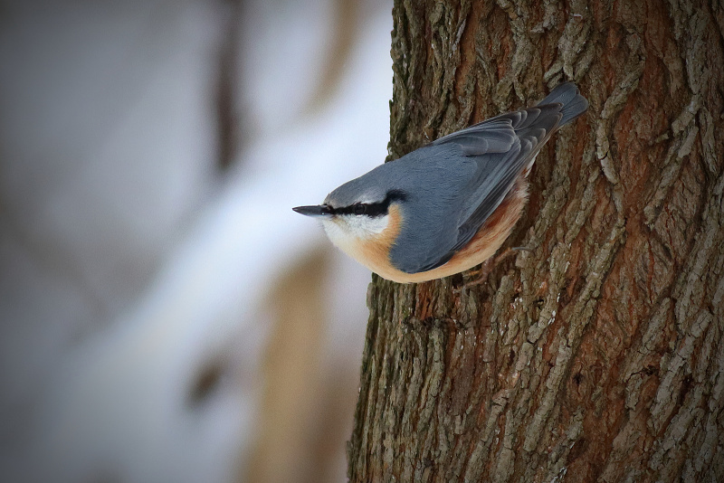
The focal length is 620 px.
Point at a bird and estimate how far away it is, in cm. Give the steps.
Location: (444, 195)
Endpoints: (347, 252), (585, 108)
Apparent span = √((585 - 347)² + (252 - 108)²) = 278 px
Physical span ≈ 10.7 cm
Distance from the camera = focal length × physical span / apparent span = 620 × 10.7 / 278 = 23.9 cm
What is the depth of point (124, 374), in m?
0.332
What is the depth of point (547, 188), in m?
0.235
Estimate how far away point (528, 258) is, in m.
0.236
